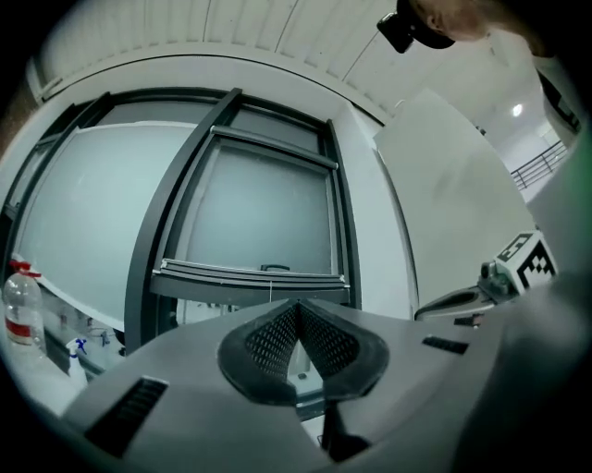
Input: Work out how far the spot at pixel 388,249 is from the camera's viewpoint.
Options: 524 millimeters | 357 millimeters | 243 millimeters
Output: 524 millimeters
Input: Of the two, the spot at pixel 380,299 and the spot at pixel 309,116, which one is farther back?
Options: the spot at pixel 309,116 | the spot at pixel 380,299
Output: the spot at pixel 309,116
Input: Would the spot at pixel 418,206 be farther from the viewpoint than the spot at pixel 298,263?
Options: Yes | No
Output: No
